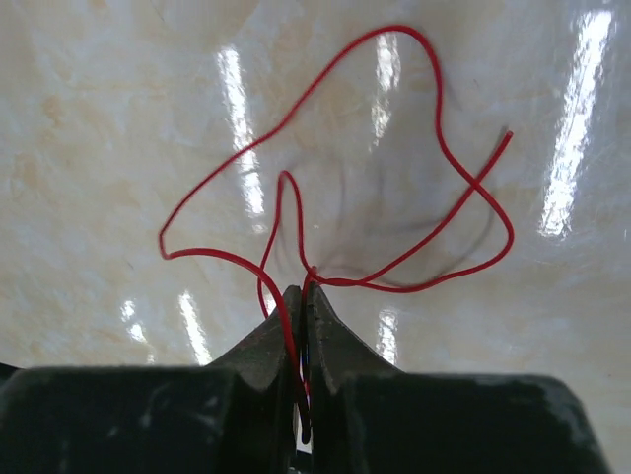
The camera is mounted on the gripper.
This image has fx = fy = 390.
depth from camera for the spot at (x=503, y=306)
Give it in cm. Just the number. 14.8
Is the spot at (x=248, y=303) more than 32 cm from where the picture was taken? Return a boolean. False
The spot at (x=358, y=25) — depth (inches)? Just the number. 4.7
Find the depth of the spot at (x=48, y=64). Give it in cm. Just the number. 16.8
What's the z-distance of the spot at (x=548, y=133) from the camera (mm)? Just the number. 117
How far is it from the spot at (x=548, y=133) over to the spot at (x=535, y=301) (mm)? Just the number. 62
